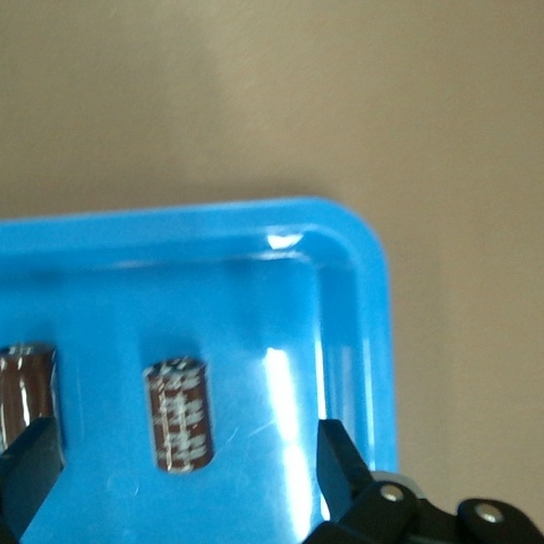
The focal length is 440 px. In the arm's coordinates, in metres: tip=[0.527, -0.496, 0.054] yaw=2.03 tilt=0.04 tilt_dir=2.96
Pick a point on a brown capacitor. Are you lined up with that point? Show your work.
Brown capacitor: at (179, 415)
Spot straight below the gripper: (191, 409)
Offset right in the picture ~ -0.006 m
Offset up in the picture ~ -0.003 m
Picture right, in the arm's axes = (cos(yaw), sin(yaw)) = (cos(2.03), sin(2.03)) = (-0.443, 0.896)
Picture up, in the arm's axes = (-sin(yaw), cos(yaw)) = (-0.896, -0.443)
Move = offset right * picture right + offset up * picture up = -0.006 * (-0.443, 0.896) + (-0.003) * (-0.896, -0.443) = (0.005, -0.004) m
Goal = tip + move = (0.527, -0.496) + (0.005, -0.004) = (0.532, -0.500) m
Distance to move = sqrt(0.005**2 + (-0.004)**2) = 0.006 m
Lined up (within 0.02 m)? 0.006 < 0.02, so yes
